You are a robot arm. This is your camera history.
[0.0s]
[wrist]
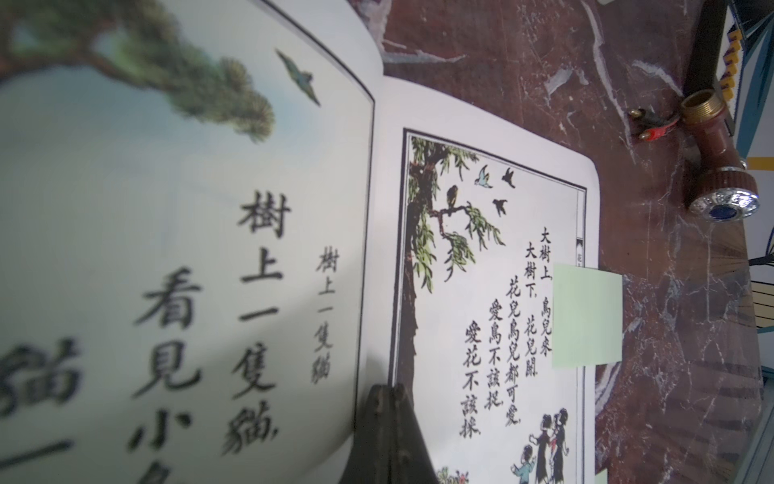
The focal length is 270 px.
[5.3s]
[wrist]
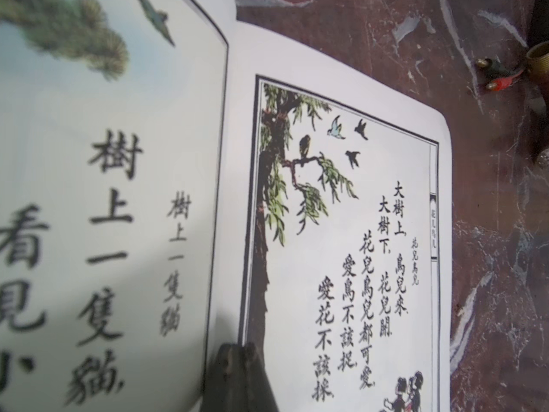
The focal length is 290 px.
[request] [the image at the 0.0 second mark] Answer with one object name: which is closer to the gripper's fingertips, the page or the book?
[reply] The book
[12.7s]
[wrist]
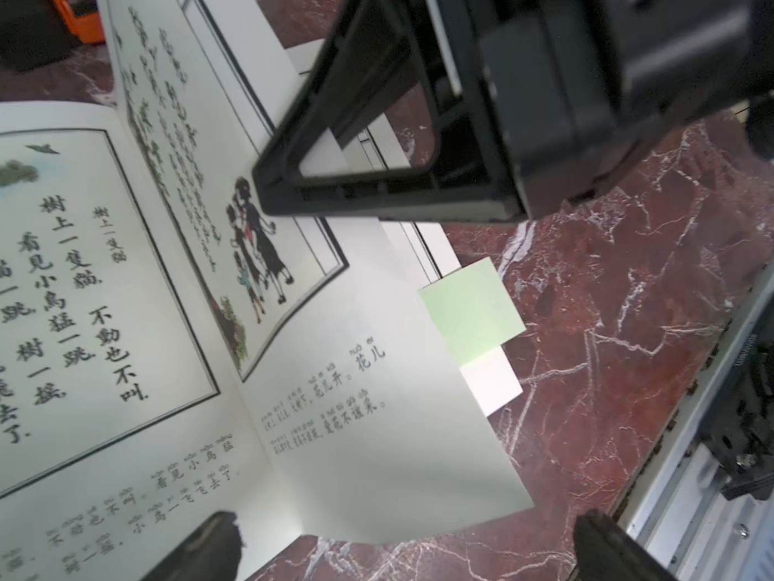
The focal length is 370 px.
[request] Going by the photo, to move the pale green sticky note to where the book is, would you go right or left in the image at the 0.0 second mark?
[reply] Left
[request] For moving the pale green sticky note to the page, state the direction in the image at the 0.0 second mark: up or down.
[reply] Up
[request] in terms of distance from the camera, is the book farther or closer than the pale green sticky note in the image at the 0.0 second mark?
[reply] Closer
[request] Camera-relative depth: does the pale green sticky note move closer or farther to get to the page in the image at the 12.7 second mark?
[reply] Closer
